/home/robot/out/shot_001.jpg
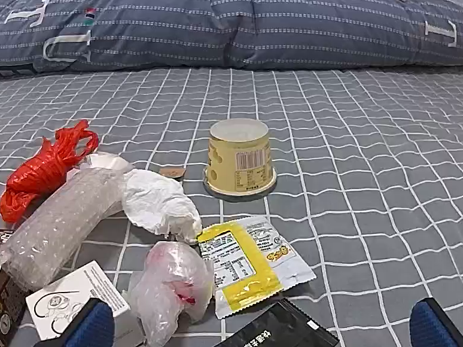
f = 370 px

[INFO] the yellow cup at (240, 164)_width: 6.9 cm
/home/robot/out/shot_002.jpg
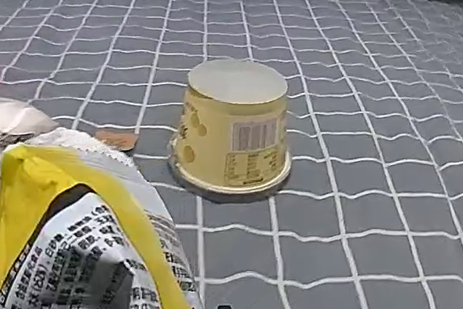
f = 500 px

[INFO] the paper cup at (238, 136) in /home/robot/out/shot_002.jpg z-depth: 30.5 cm
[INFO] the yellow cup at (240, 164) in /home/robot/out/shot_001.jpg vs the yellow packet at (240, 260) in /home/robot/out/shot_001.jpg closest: the yellow packet
